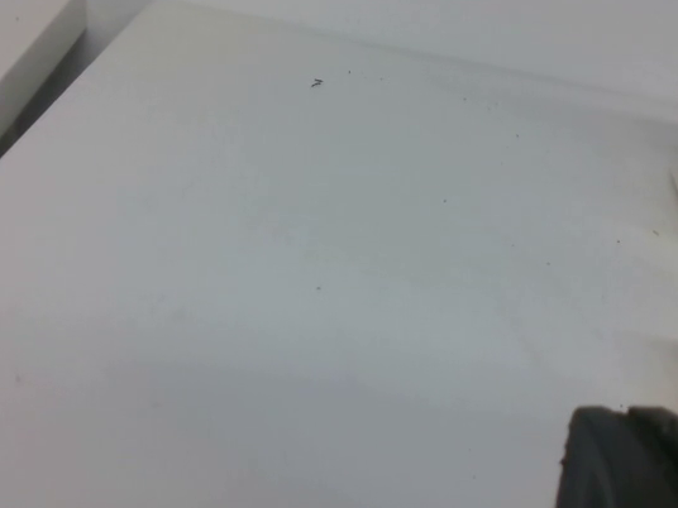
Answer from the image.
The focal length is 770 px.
* **depth to the point at [435, 212]:** 40.2 cm
* **the point at [205, 132] distance to camera:** 44.2 cm
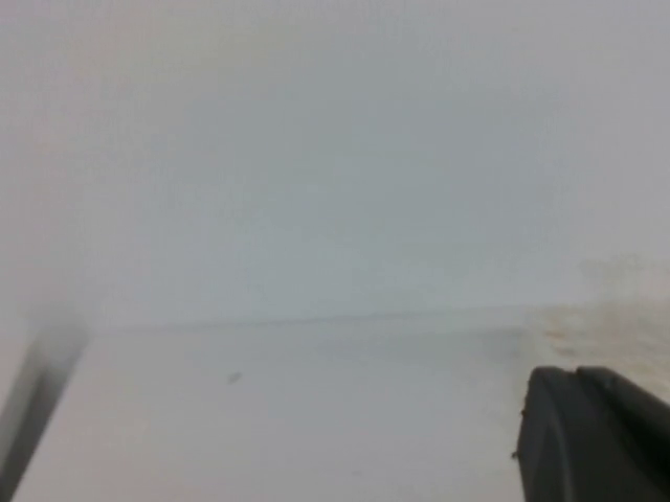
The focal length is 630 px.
* **depth to the point at [495, 123]:** 41.7 cm
* **the point at [265, 101] distance to camera:** 39.5 cm
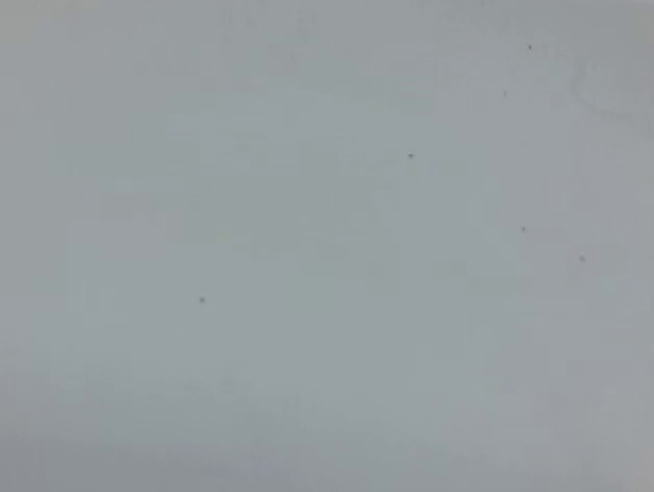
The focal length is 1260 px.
* **depth to the point at [494, 28]:** 49.2 cm
* **the point at [588, 217] distance to camera:** 39.9 cm
